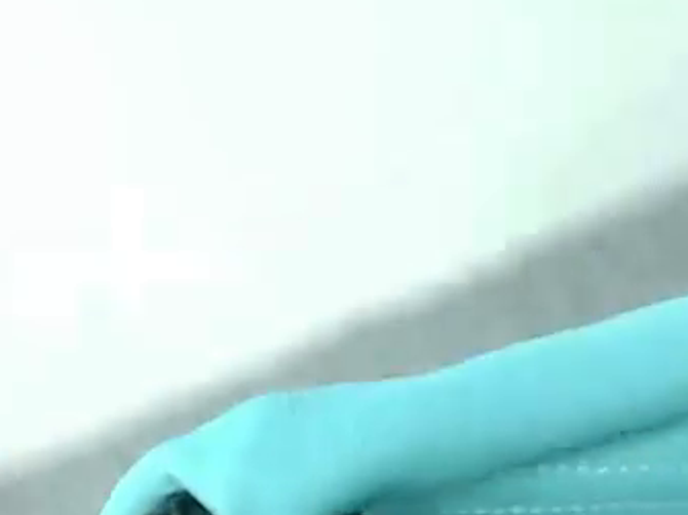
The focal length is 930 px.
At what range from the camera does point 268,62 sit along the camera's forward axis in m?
0.461

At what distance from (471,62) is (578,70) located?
0.057 metres

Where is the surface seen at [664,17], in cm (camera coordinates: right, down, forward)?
(15.8, -11.7, 48.2)

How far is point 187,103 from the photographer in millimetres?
469

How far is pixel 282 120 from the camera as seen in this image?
483 millimetres

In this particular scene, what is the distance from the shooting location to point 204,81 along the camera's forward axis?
1.517 feet

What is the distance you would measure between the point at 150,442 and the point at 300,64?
0.844ft

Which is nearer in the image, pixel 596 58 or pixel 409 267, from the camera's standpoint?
pixel 596 58

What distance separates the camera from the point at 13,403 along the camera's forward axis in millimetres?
578

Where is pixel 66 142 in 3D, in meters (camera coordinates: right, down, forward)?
(-0.140, -0.058, 0.472)

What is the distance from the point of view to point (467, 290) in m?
0.555

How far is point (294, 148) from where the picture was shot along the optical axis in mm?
494

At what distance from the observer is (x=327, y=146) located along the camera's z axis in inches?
19.54

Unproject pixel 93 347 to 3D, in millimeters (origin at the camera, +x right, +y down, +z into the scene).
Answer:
(-153, 55, 559)

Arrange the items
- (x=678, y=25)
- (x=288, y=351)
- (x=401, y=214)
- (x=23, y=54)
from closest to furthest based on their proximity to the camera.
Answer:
(x=23, y=54)
(x=678, y=25)
(x=401, y=214)
(x=288, y=351)

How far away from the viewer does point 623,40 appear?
1.592 feet

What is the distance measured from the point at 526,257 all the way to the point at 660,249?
2.95 inches

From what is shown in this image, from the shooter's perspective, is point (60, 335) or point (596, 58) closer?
point (596, 58)

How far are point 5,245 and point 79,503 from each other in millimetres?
173

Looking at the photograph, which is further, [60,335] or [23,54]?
[60,335]

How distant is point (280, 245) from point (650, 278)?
0.202 m

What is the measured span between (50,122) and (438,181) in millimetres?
207

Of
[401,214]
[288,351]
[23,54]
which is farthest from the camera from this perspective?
[288,351]
